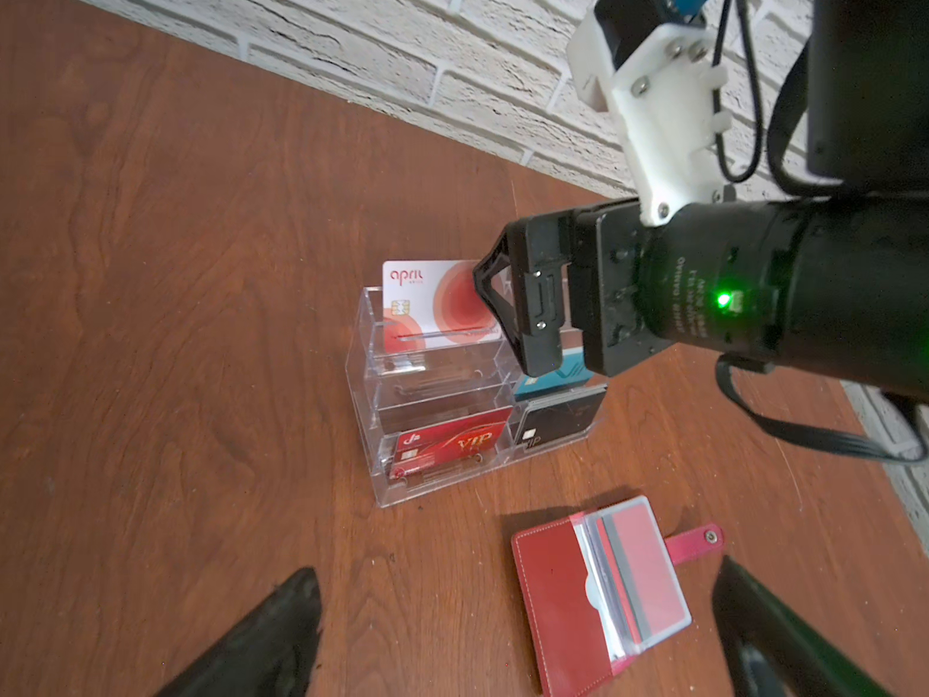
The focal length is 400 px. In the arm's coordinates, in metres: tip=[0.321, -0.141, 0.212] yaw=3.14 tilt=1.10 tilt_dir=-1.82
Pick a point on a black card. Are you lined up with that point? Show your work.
Black card: pixel (558, 413)
Going straight down, the gripper lands at: (373, 615)
Error right in the image ≈ 0.115 m
Error up in the image ≈ 0.130 m
Image right, in the arm's axes = (cos(yaw), sin(yaw)) = (cos(3.14), sin(3.14)) = (-1.000, 0.002)
Image up, in the arm's axes = (-sin(yaw), cos(yaw)) = (-0.002, -1.000)
Move = error right · image right + error up · image up = 0.115 · (-1.000, 0.002) + 0.130 · (-0.002, -1.000) = (-0.115, -0.130) m
Goal = tip + move = (0.321, -0.141) + (-0.115, -0.130) = (0.206, -0.271) m
Length of the move = √((-0.115)² + (-0.130)²) = 0.174 m
Lined up (within 0.02 m)? 0.174 ≥ 0.02, so no
